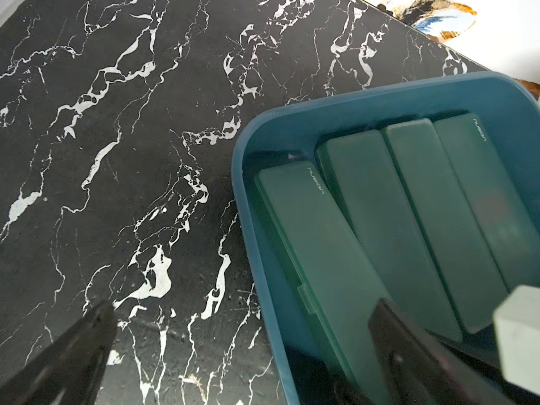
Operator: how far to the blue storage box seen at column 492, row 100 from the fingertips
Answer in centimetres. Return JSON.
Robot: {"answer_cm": 34.2}
